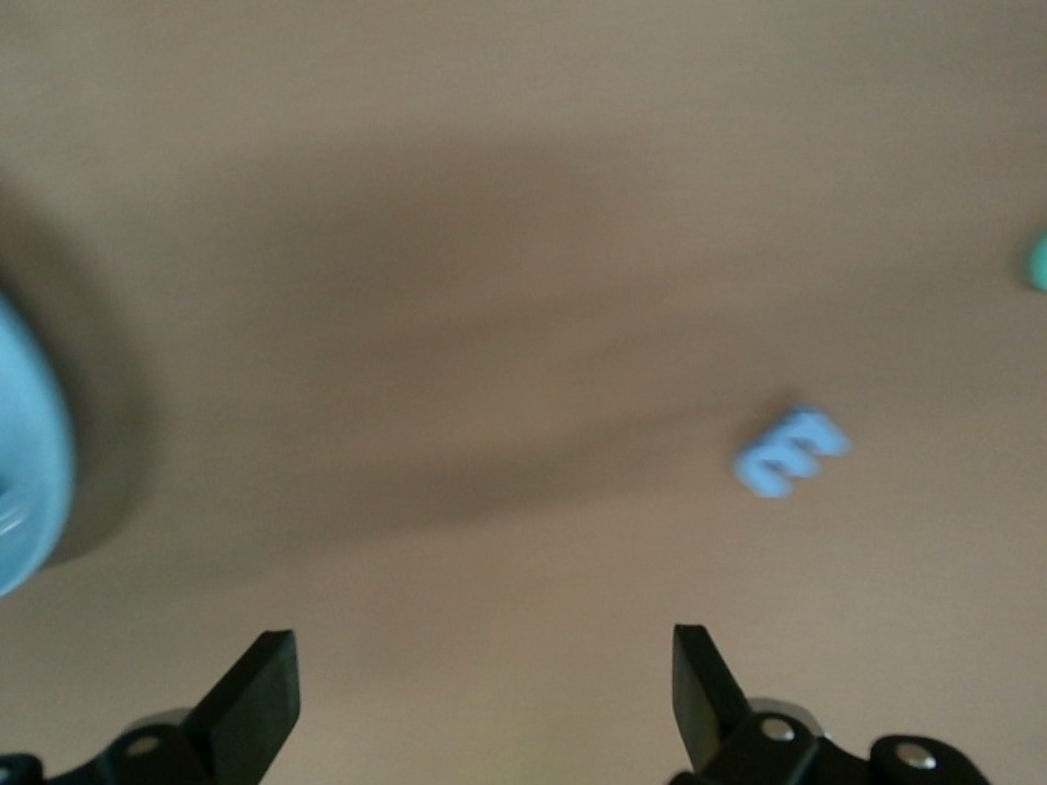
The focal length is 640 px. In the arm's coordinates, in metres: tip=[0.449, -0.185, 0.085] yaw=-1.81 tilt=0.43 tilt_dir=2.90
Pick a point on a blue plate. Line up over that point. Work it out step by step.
Blue plate: at (25, 475)
Where the gripper would land: (501, 439)
Offset right in the picture ~ -0.184 m
Offset up in the picture ~ -0.007 m
Picture right, in the arm's axes = (cos(yaw), sin(yaw)) = (cos(-1.81), sin(-1.81)) = (-0.237, -0.972)
Picture up, in the arm's axes = (-sin(yaw), cos(yaw)) = (0.972, -0.237)
Move = offset right * picture right + offset up * picture up = -0.184 * (-0.237, -0.972) + (-0.007) * (0.972, -0.237) = (0.037, 0.181) m
Goal = tip + move = (0.449, -0.185) + (0.037, 0.181) = (0.486, -0.004) m
Length of the move = sqrt(0.037**2 + 0.181**2) = 0.185 m
Lined up to begin with (within 0.02 m)? 0.185 >= 0.02, so no
